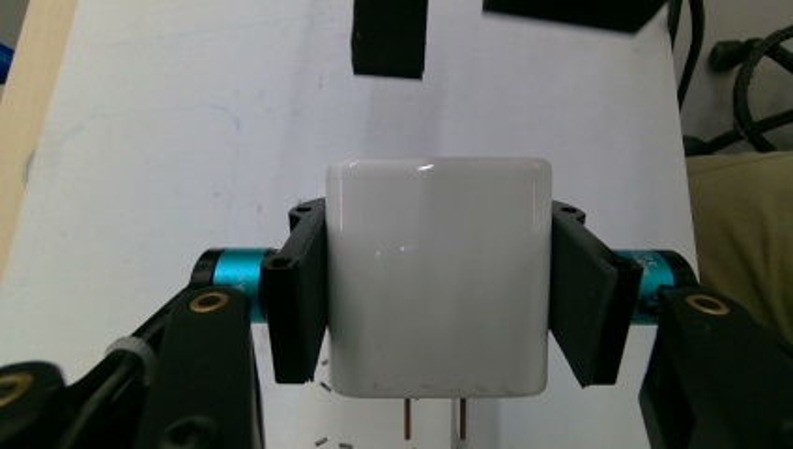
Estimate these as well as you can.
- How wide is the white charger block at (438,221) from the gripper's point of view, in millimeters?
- 43 millimeters
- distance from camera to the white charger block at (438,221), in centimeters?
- 7.7 centimeters
